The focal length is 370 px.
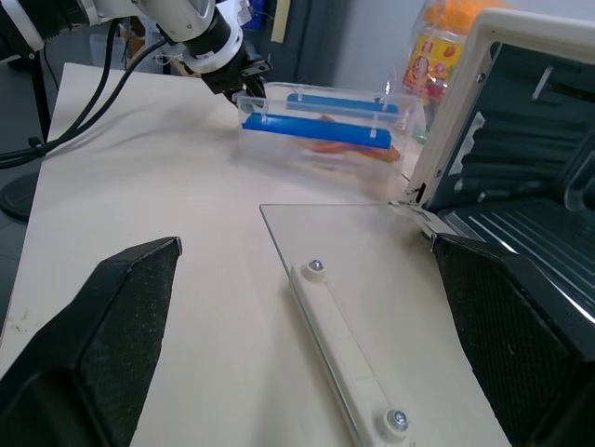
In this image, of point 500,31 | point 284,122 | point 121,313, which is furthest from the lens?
point 284,122

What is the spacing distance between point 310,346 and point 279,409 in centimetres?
4.2

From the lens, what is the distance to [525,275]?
6.9 cm

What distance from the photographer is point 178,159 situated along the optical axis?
389 mm

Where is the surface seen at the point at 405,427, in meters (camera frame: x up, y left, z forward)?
(-0.086, -0.047, 0.153)

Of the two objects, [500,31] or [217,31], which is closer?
[500,31]

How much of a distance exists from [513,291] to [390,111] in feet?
1.349

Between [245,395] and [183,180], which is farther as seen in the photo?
[183,180]

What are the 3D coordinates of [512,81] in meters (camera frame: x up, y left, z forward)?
(0.108, -0.169, 0.281)

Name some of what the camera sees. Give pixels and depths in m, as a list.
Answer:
- oven (535,140): 0.328 m

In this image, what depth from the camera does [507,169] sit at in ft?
1.101

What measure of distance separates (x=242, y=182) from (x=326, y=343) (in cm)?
21.4

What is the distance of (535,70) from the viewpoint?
0.925 feet

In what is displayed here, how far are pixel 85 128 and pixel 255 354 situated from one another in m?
0.315

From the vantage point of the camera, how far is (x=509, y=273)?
0.070 m

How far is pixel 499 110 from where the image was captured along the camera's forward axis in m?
0.293

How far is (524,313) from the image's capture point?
6.4cm

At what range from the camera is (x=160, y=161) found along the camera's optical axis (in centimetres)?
37.9
